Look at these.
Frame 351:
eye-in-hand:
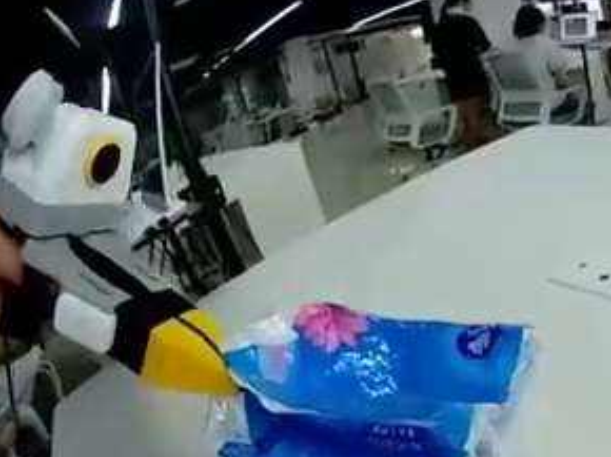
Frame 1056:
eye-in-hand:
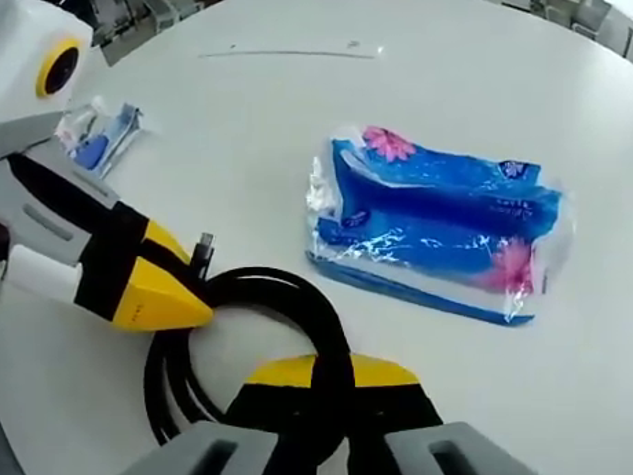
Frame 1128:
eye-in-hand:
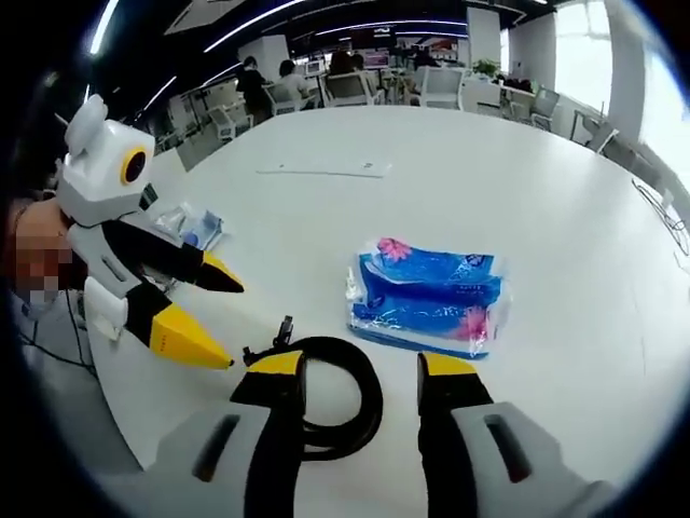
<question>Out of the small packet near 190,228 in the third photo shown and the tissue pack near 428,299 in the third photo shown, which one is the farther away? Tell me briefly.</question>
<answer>the small packet</answer>
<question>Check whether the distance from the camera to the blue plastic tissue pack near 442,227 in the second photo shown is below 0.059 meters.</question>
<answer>no</answer>
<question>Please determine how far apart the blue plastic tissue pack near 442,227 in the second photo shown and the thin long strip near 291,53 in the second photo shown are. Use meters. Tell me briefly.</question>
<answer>I'd say 0.32 meters.</answer>
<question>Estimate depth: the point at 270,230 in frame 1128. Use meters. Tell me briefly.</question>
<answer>Close to 0.31 meters.</answer>
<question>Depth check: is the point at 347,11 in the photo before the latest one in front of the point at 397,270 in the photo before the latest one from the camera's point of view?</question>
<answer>no</answer>
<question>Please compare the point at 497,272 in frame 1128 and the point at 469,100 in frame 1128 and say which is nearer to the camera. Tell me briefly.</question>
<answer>the point at 497,272 in frame 1128</answer>
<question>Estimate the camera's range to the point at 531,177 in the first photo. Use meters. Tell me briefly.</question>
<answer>I'd say 0.66 meters.</answer>
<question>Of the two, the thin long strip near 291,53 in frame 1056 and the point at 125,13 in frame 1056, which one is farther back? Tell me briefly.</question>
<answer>It would be the point at 125,13 in frame 1056.</answer>
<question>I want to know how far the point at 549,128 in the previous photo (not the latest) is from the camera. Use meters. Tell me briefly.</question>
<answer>Close to 0.19 meters.</answer>
